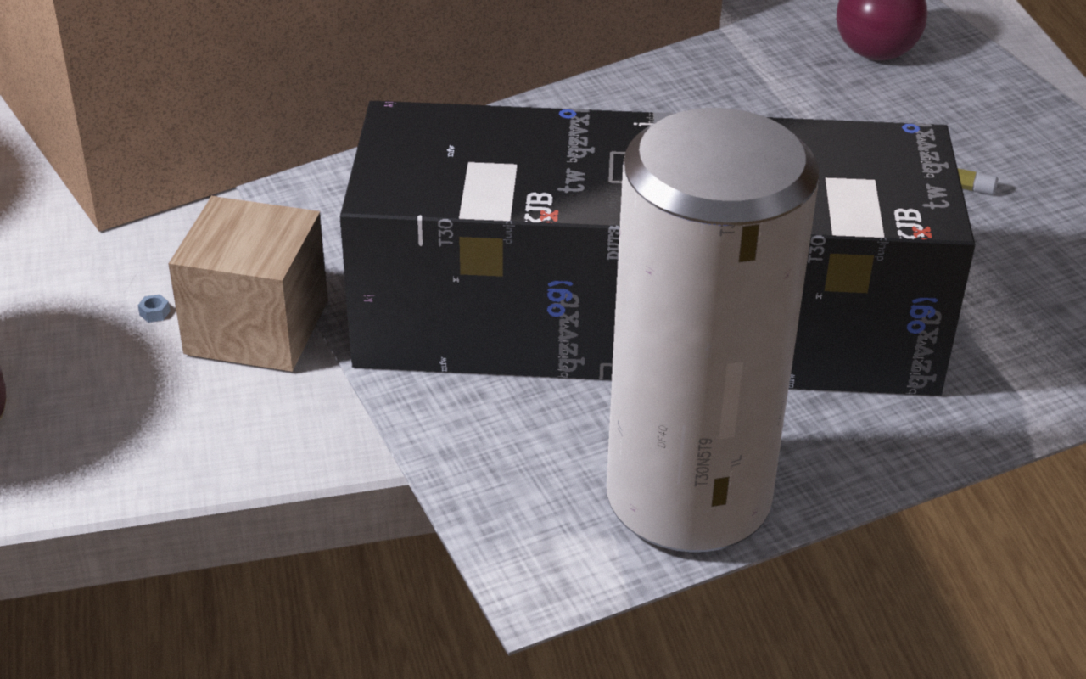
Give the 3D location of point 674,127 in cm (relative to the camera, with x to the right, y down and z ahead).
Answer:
(3.6, -5.8, 46.2)

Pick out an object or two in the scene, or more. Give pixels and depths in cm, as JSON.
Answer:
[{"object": "cube", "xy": [249, 283], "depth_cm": 56.2}, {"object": "nut", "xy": [153, 308], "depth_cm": 60.4}]

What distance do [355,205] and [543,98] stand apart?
0.644ft

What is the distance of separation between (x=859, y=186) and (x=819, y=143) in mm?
27

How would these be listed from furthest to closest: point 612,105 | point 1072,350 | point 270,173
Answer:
point 612,105, point 270,173, point 1072,350

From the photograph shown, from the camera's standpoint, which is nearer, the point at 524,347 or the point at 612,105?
the point at 524,347

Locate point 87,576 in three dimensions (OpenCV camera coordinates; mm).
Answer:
(-148, 77, 542)

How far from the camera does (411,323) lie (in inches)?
22.47

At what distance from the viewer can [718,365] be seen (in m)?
0.467

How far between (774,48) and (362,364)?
0.279 m

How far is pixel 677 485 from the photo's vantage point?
499 millimetres

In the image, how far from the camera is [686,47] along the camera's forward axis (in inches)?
29.80

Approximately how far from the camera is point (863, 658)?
4.843 ft

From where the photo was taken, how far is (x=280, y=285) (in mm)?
560

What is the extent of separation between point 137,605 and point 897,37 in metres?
1.013

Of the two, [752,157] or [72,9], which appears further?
[72,9]

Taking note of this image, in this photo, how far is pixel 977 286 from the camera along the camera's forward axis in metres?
0.626

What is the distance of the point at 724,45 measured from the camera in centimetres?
75.9
